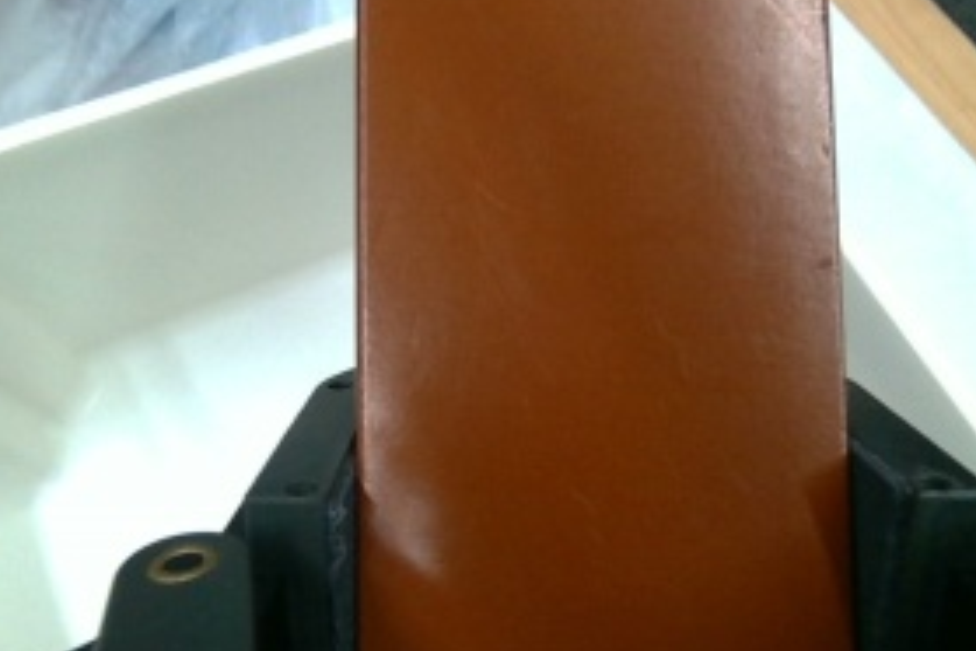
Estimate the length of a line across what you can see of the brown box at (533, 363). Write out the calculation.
Physical span: about 5.0 cm
Edges: (358, 363), (841, 363)
Apparent span = 841 - 358 = 483 px
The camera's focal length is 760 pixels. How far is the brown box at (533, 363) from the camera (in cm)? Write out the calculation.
Distance = focal length * physical span / apparent span = 760 * 5.0 / 483 = 7.9 cm
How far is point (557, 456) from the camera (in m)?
0.078
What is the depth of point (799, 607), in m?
0.077
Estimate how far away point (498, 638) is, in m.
0.077
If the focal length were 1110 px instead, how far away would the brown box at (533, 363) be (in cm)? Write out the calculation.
Distance = focal length * physical span / apparent span = 1110 * 5.0 / 483 = 11.5 cm
